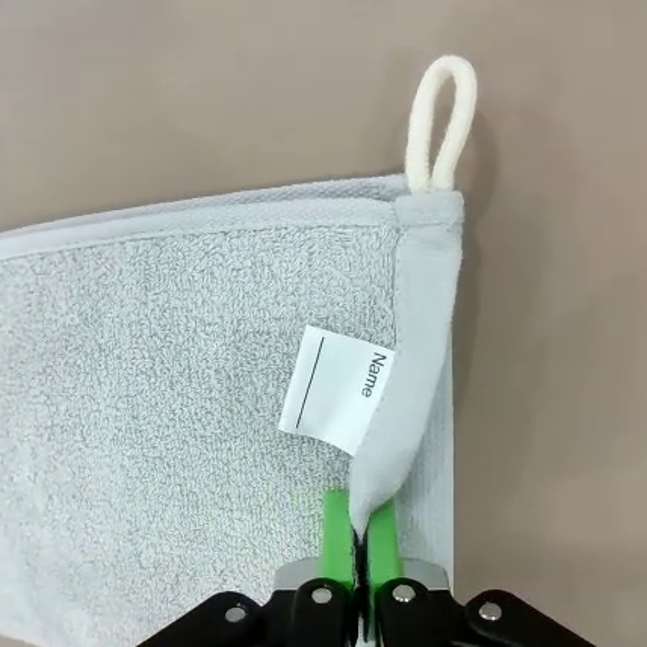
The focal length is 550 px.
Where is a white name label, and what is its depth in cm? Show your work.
Pixel: (337, 386)
Edge pixels: (318, 439), (352, 337)
Size in pixels = sqrt((352 - 318)^2 + (439 - 337)^2) = 108 px
True size ≈ 3.1 cm
Depth = focal length * true size / size in pixels = 550 * 3.1 / 108 = 15.8 cm
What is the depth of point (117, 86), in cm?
14.7
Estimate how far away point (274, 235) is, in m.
0.149
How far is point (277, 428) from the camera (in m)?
0.161
